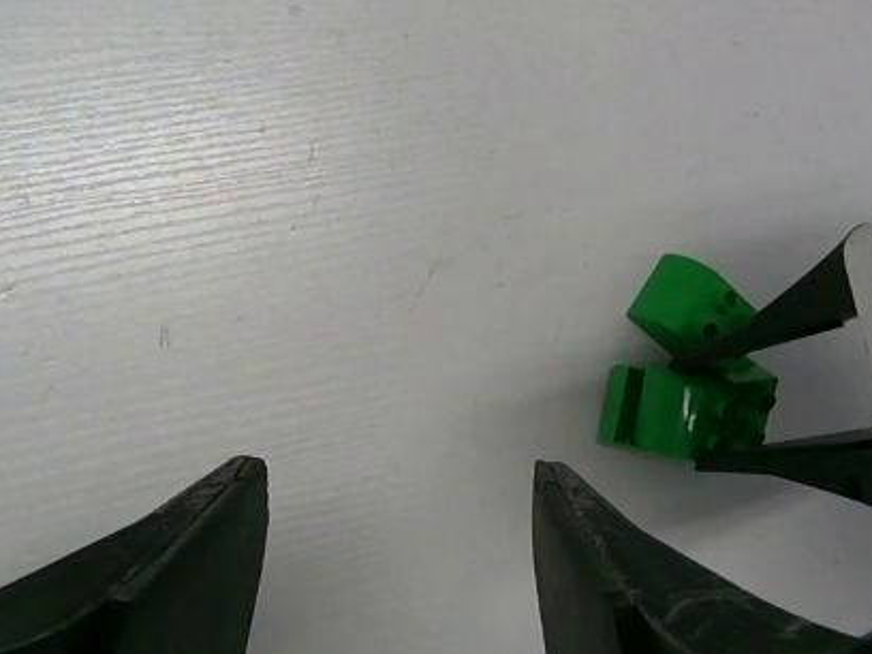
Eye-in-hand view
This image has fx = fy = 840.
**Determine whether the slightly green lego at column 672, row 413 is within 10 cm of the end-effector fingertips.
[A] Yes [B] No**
[B]

